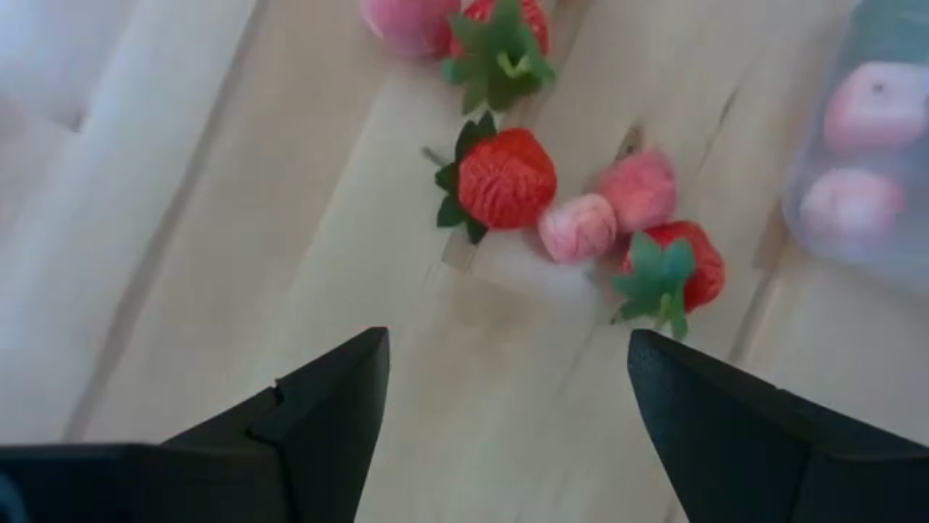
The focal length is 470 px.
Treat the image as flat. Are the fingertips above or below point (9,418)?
above
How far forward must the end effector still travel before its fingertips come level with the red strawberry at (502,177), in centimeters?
4.7 cm
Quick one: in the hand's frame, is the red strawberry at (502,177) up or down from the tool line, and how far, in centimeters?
3.2 cm up
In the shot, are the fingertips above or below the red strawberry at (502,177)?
below
